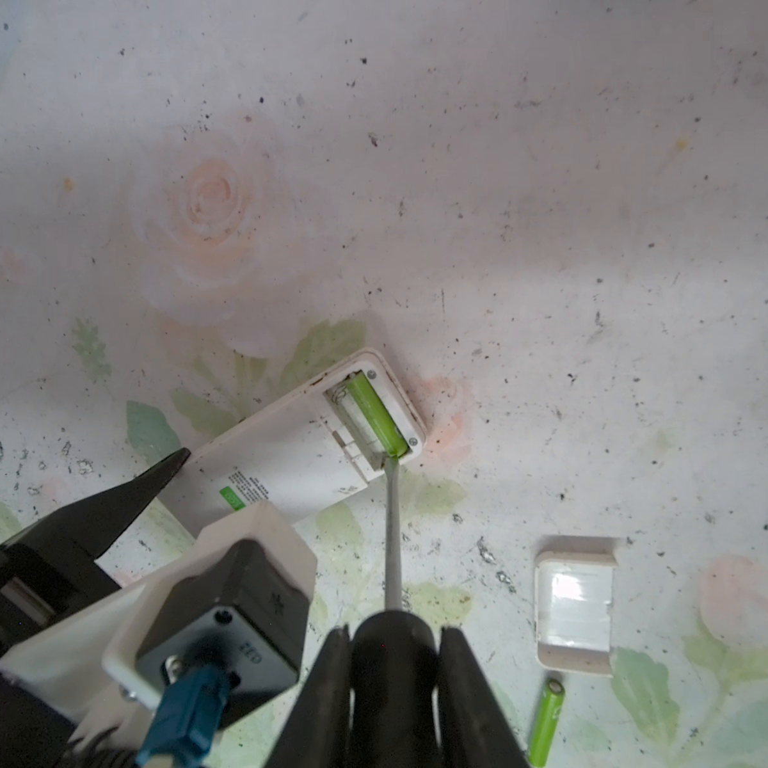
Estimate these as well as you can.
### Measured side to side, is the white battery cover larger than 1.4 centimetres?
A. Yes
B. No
A.

